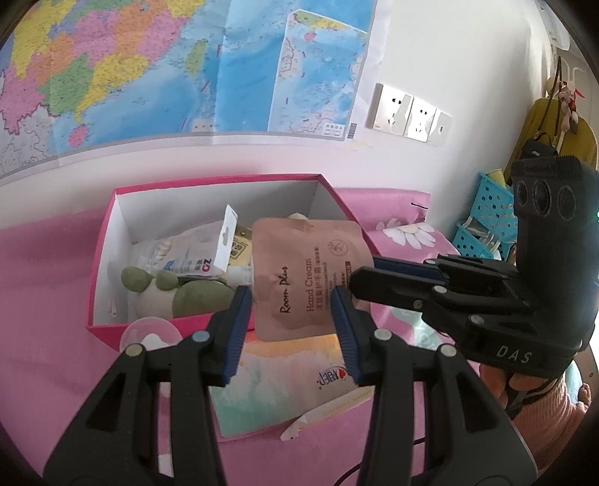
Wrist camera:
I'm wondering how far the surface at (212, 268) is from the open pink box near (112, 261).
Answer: Approx. 4.6 in
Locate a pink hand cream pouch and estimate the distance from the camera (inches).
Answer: (300, 276), 5.0 in
